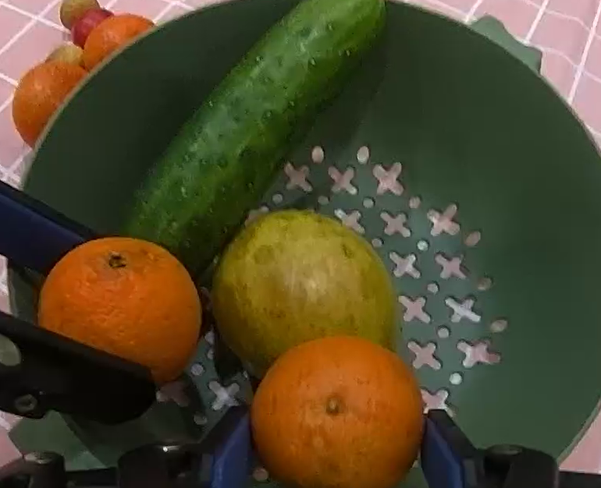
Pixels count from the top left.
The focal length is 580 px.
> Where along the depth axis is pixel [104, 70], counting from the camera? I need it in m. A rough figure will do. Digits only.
0.19
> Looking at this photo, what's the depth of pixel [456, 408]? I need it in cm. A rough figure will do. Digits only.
21
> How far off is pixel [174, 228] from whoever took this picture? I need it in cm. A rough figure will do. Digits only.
18
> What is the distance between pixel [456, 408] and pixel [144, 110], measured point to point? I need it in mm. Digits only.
162
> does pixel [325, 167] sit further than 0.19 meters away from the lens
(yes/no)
Yes
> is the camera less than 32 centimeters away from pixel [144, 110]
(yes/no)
Yes
